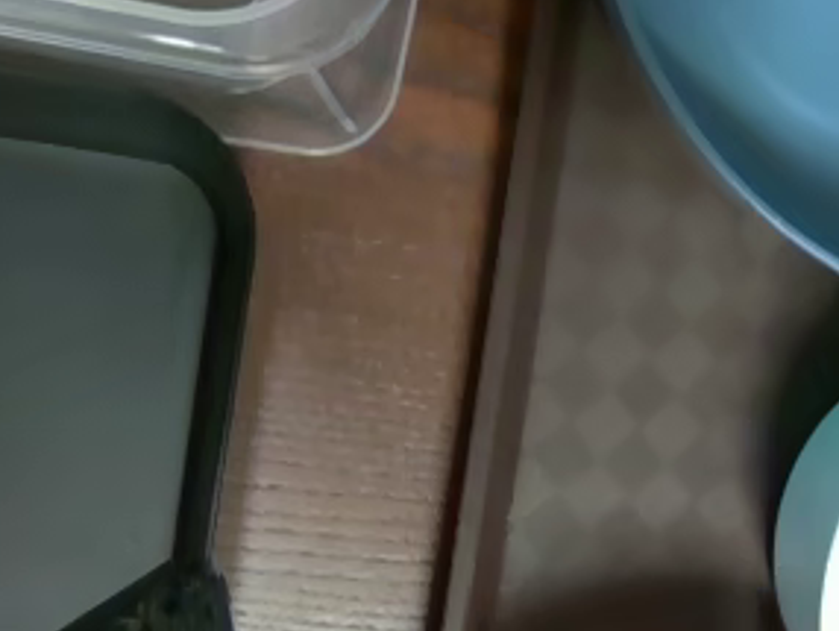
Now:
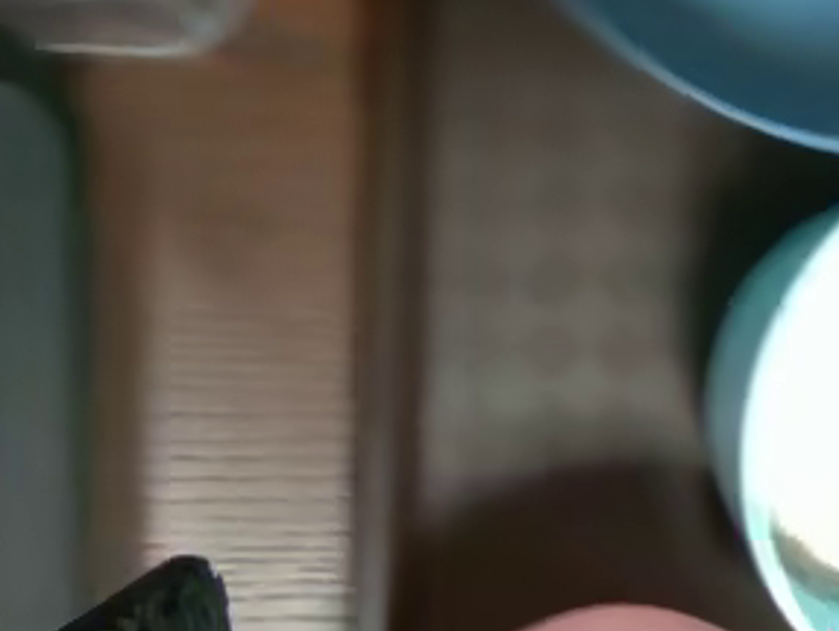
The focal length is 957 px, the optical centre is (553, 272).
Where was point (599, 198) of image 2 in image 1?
[692, 321]
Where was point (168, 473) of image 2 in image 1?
[259, 544]
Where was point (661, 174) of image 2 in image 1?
[751, 304]
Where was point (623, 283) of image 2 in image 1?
[706, 403]
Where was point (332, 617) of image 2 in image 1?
out of view
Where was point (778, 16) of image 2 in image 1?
out of view
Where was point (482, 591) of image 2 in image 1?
out of view
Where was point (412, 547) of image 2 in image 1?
out of view
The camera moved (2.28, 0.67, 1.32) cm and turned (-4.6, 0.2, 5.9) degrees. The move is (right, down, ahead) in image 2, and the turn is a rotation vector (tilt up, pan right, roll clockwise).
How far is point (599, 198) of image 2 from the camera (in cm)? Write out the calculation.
Same point in image 1: (692, 321)
Lens distortion: small
With the camera's turn undone = (692, 321) rotated by (4.6, -0.2, -5.9) degrees = (689, 230)
Shift in x = 689 - 599 = 90 px
Pixels from centre = 689 - 553 = 136 px
Depth = (focal length × move right - pixels from centre × move ahead) / shift = (957 × 2.28 - 136 × 1.32) / 90 = (2181.96 - 179.52) / 90 = 2002.44 / 90 = 22.2 cm
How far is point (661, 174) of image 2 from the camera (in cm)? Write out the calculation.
Same point in image 1: (751, 304)
Lens distortion: small
With the camera's turn undone = (751, 304) rotated by (4.6, -0.2, -5.9) degrees = (746, 207)
Shift in x = 746 - 661 = 85 px
Pixels from centre = 746 - 553 = 193 px
Depth = (focal length × move right - pixels from centre × move ahead) / shift = (957 × 2.28 - 193 × 1.32) / 85 = (2181.96 - 254.76) / 85 = 1927.2 / 85 = 22.7 cm
